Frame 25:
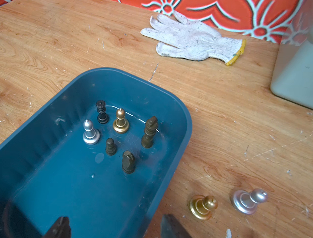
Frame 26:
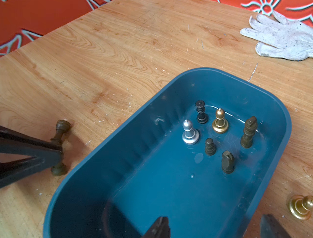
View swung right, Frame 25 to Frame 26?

No.

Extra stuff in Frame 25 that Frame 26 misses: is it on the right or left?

Right.

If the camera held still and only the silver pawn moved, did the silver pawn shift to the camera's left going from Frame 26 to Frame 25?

Yes.

